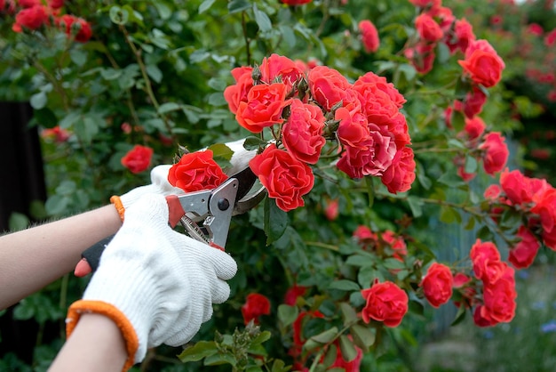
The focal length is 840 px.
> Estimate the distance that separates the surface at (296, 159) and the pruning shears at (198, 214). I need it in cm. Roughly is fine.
12 centimetres
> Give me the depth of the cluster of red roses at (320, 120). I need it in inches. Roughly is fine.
32 inches
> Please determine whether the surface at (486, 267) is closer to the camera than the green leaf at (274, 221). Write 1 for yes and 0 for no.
0
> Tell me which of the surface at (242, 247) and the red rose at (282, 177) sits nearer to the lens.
the red rose at (282, 177)
